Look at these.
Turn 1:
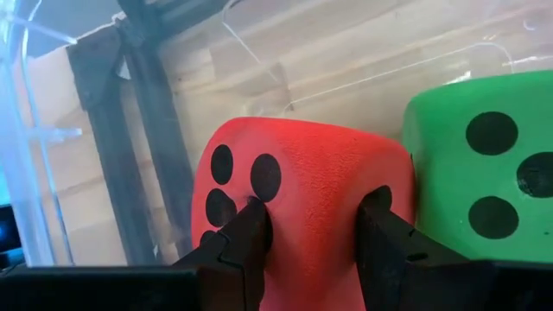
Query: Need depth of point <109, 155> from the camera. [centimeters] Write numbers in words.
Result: Twenty-four centimetres.
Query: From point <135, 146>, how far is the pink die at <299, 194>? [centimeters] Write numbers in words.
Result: Twenty centimetres.
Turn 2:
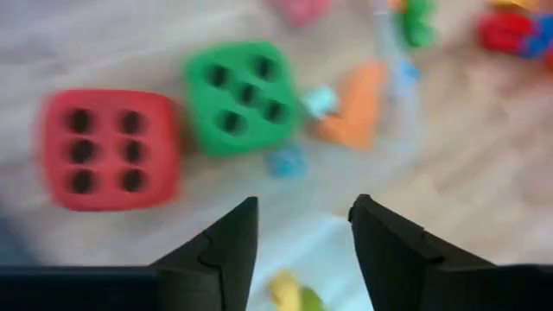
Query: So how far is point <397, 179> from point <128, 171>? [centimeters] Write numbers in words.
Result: Thirty centimetres.
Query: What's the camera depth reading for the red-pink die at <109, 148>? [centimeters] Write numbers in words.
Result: Eighteen centimetres.
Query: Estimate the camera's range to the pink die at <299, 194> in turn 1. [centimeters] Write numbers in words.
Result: Nine centimetres.
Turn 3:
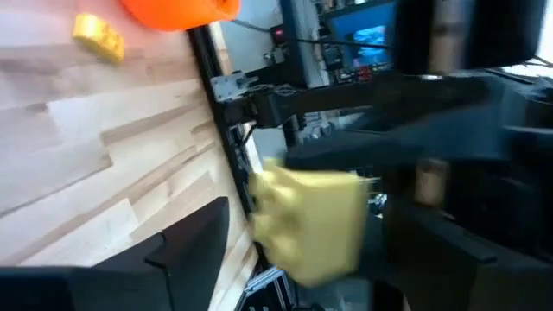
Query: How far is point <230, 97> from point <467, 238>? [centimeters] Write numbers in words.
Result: Sixty-one centimetres.
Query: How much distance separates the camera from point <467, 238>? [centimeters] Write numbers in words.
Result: Seven centimetres.
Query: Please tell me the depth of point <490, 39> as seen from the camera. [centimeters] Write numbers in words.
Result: Twelve centimetres.
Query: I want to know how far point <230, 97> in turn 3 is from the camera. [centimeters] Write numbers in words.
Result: Sixty-three centimetres.
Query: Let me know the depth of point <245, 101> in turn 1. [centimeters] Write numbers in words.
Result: Twenty-two centimetres.
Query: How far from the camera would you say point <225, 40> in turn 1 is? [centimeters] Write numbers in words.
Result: Twenty-three centimetres.
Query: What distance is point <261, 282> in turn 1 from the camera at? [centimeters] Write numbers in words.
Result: Nine centimetres.
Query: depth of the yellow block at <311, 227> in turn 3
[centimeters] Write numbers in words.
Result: Eight centimetres.
